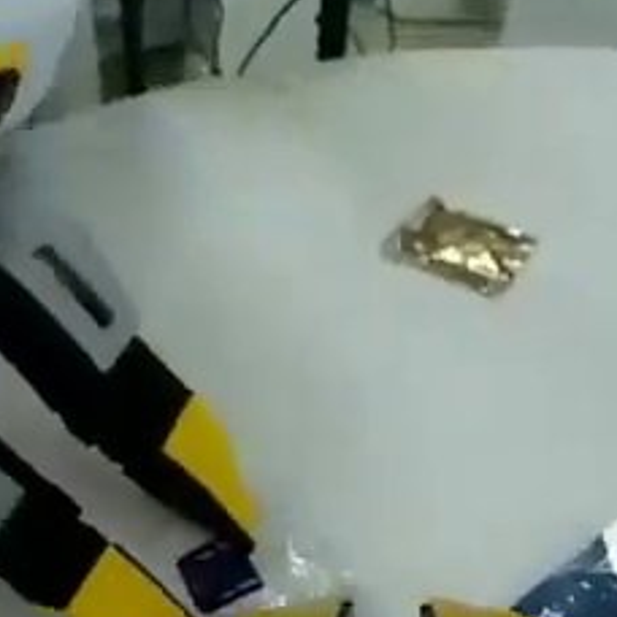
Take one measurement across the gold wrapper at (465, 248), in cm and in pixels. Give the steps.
True size ≈ 6.5 cm
Endpoints: (403, 224), (519, 269)
Apparent size = √((519 - 403)² + (269 - 224)²) = 124 px
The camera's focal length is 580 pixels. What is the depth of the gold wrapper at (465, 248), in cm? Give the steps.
Depth = focal length · true size / apparent size = 580 · 6.5 / 124 = 30.4 cm
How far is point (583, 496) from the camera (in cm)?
19.3
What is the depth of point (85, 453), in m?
0.183
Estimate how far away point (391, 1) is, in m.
3.024
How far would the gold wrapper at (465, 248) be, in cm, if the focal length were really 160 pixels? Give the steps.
Depth = focal length · true size / apparent size = 160 · 6.5 / 124 = 8.4 cm
